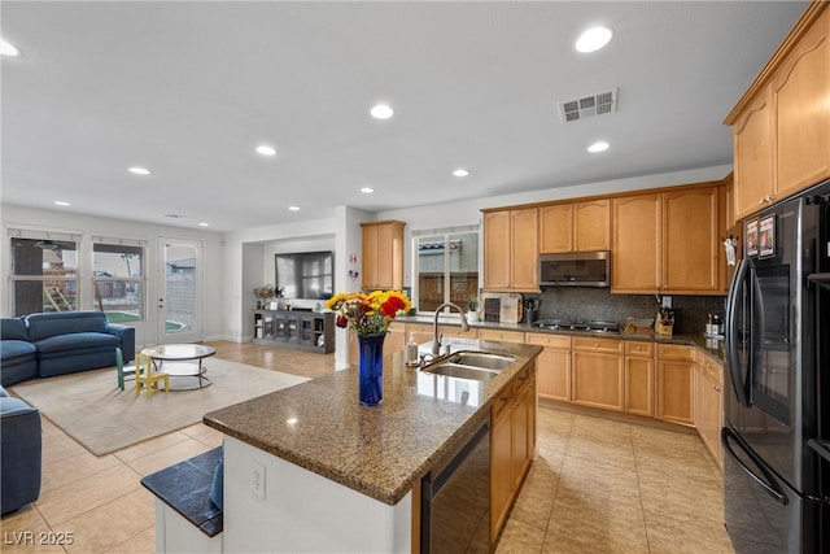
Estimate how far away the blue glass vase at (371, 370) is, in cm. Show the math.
Opposite edges: (371, 335), (371, 406)
Real span ~ 30.9 cm
Apparent span = 406 - 335 = 71 px
Focal length ~ 340 px
Distance = focal length * real span / apparent span = 340 * 30.9 / 71 = 148.0 cm
